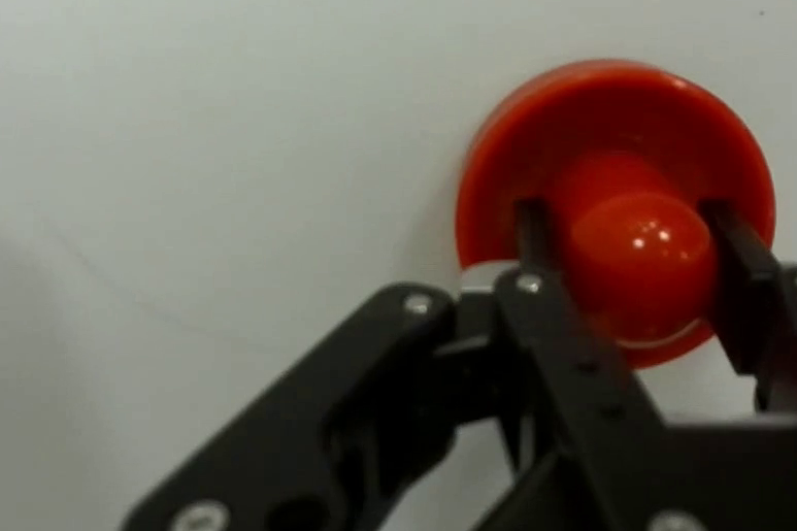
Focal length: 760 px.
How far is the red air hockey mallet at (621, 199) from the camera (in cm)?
17.0
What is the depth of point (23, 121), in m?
0.18
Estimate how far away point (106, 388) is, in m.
0.20
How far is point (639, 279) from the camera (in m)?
0.14
